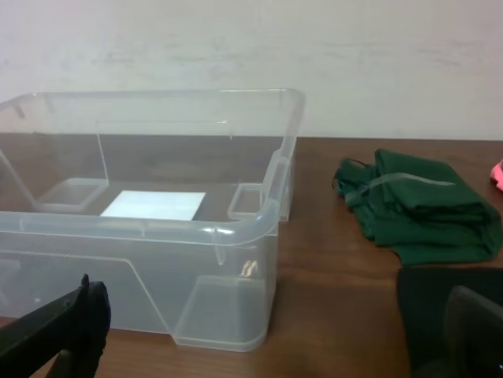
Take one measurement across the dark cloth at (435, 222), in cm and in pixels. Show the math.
Actual size ≈ 18.4 cm
Edge pixels: (353, 160), (486, 260)
Size in the image = √((486 − 353)² + (260 − 160)²) = 166 px
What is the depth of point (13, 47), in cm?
63.1
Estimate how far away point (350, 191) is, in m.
0.416
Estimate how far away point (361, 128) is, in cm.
60.0
